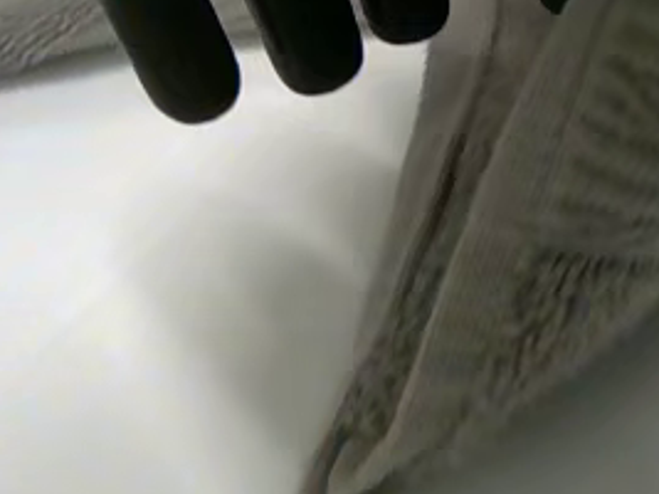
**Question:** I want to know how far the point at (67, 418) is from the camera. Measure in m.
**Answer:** 0.328 meters

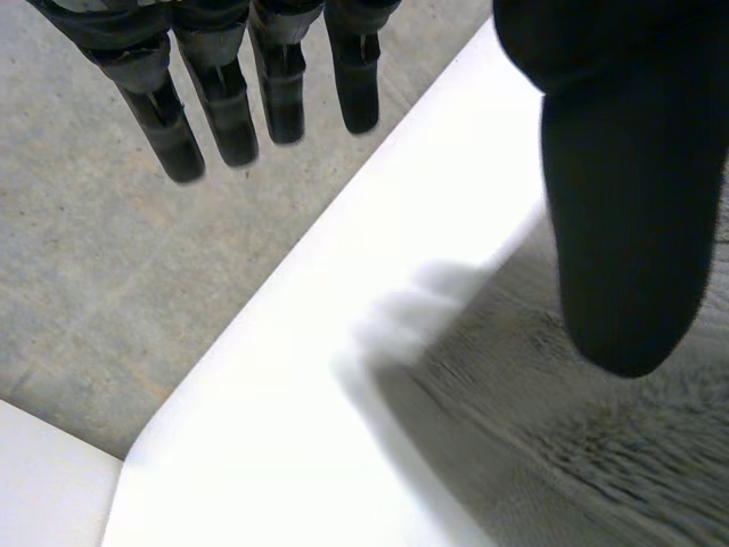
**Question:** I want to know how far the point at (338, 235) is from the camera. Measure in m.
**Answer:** 0.470 meters

